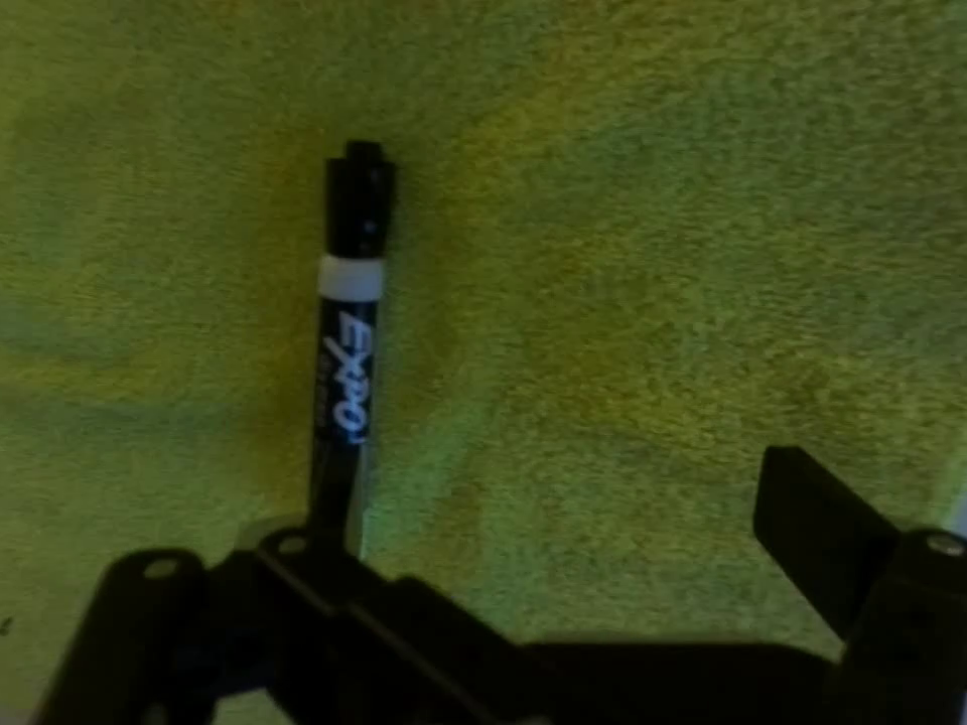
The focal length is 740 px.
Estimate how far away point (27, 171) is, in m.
0.241
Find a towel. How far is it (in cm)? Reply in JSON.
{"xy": [725, 250], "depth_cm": 16.2}
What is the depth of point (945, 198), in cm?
14.5
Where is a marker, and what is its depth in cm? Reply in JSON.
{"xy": [359, 174], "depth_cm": 18.0}
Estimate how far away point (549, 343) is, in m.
0.184
